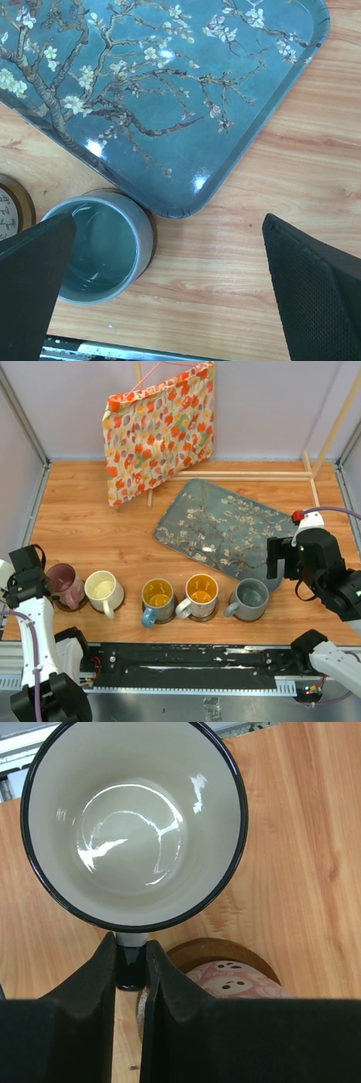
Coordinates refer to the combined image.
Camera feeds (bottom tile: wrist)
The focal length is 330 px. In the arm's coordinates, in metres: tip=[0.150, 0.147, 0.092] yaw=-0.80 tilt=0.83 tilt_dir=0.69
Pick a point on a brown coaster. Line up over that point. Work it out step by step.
Brown coaster: pixel (203, 948)
Going straight down, the gripper lands at: (135, 946)
Offset right in the picture ≈ 0.053 m
Offset up in the picture ≈ -0.015 m
Picture right, in the arm's axes = (cos(yaw), sin(yaw)) = (cos(-0.80), sin(-0.80)) = (0.697, -0.717)
Picture up, in the arm's axes = (-sin(yaw), cos(yaw)) = (0.717, 0.697)
Move = offset right × picture right + offset up × picture up = 0.053 × (0.697, -0.717) + (-0.015) × (0.717, 0.697) = (0.026, -0.048) m
Target = tip + move = (0.150, 0.147) + (0.026, -0.048) = (0.176, 0.099) m
Distance to move = √(0.026² + (-0.048)²) = 0.055 m
Lined up before moving (within 0.02 m)? 0.055 ≥ 0.02, so no
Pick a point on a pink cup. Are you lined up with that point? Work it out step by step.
Pink cup: pixel (231, 979)
Going straight down, the gripper lands at: (135, 946)
Offset right in the picture ≈ 0.056 m
Offset up in the picture ≈ -0.024 m
Picture right, in the arm's axes = (cos(yaw), sin(yaw)) = (cos(-0.80), sin(-0.80)) = (0.697, -0.717)
Picture up, in the arm's axes = (-sin(yaw), cos(yaw)) = (0.717, 0.697)
Move = offset right × picture right + offset up × picture up = 0.056 × (0.697, -0.717) + (-0.024) × (0.717, 0.697) = (0.022, -0.057) m
Target = tip + move = (0.150, 0.147) + (0.022, -0.057) = (0.172, 0.090) m
Distance to move = √(0.022² + (-0.057)²) = 0.061 m
Lined up (within 0.02 m)? 0.061 ≥ 0.02, so no
